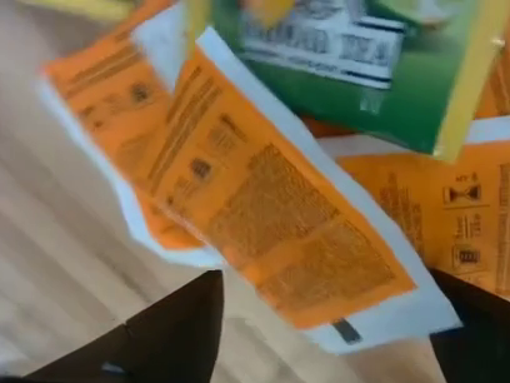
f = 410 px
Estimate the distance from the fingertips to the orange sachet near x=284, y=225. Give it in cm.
3.7 centimetres
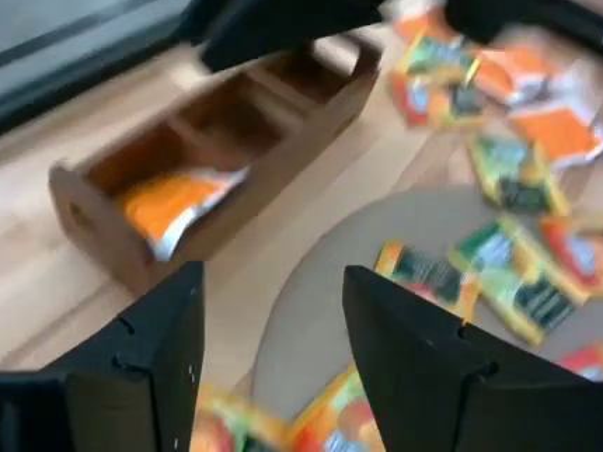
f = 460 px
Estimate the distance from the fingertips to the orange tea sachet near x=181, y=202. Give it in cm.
14.9 centimetres
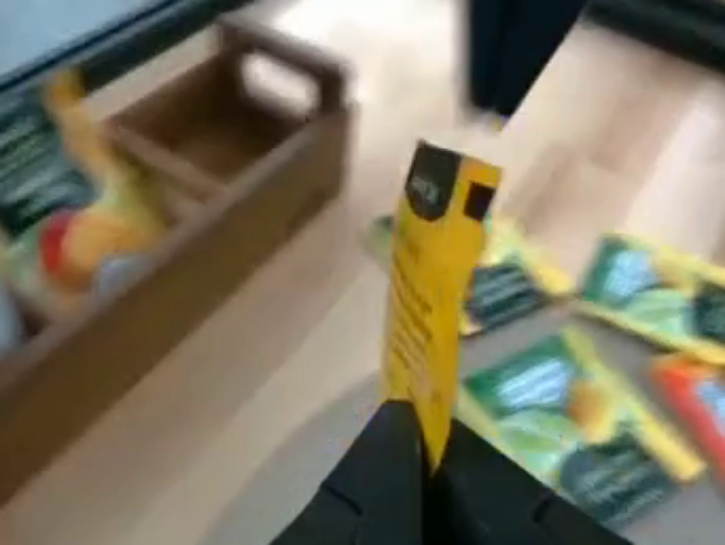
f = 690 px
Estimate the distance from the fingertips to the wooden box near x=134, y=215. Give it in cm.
19.3 centimetres
